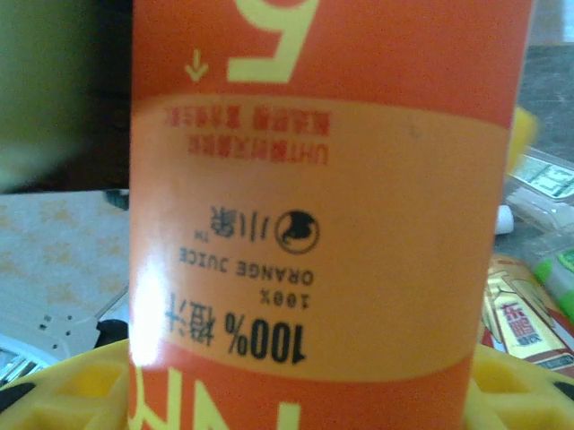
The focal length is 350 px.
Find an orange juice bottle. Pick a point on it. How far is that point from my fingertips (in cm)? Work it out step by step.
Where the fingertips would meet: at (291, 343), depth: about 9.3 cm
Orange juice bottle: at (311, 133), depth: about 4.5 cm
Forward = object depth - fingertip depth = 4.5 - 9.3 = -4.8 cm
Right of the fingertips: about 0.2 cm
Down from the fingertips: about -4.5 cm
Straight-line distance = sqrt(forward^2 + right^2 + down^2) = sqrt((-4.8)^2 + 0.2^2 + (-4.5)^2) = 6.6 cm
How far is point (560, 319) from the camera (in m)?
0.255
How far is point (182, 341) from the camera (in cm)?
5.2
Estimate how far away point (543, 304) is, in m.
0.265
